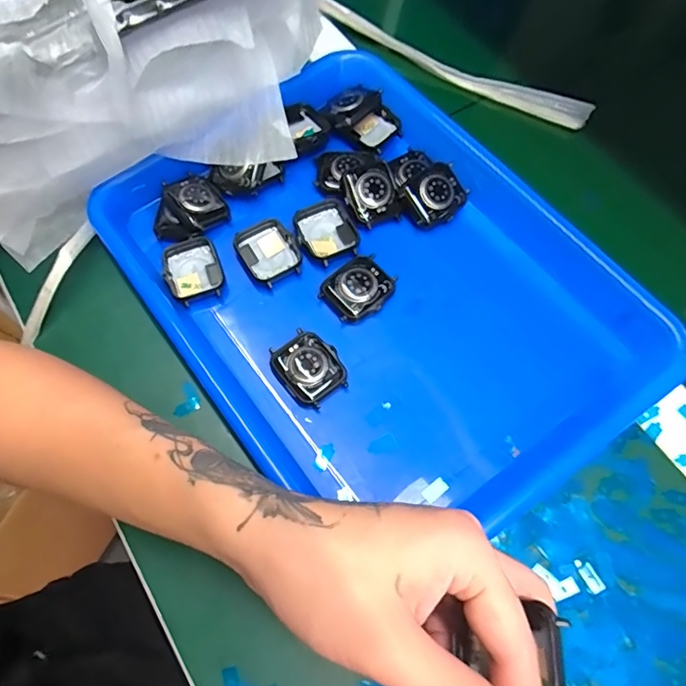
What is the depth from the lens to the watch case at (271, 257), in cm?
33.1
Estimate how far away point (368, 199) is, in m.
0.333
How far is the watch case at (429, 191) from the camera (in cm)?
33.5
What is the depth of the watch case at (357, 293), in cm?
32.0
